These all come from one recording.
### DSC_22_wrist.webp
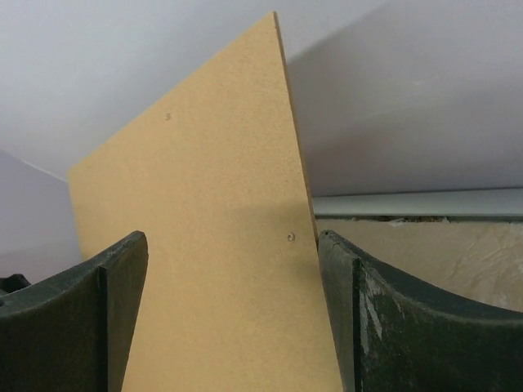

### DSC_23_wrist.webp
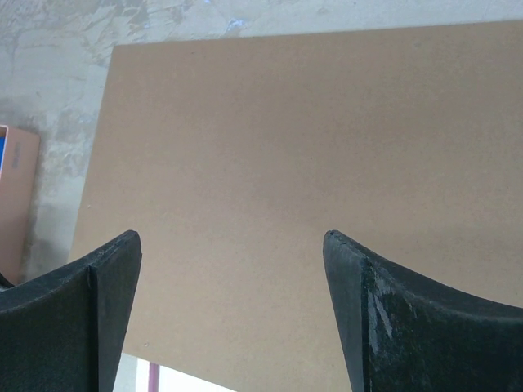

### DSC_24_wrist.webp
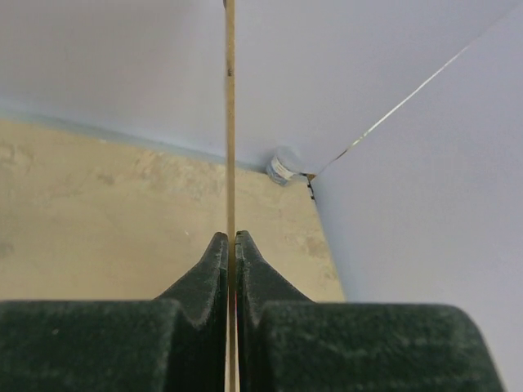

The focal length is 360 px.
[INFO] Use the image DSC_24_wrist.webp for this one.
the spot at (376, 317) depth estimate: 3.4 cm
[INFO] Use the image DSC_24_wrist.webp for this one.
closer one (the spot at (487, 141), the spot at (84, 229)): The spot at (84, 229)
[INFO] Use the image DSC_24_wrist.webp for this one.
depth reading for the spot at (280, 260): 59.2 cm
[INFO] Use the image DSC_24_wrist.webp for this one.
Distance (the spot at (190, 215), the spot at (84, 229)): 15.5 cm
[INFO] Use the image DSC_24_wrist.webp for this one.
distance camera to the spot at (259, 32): 47.4 cm
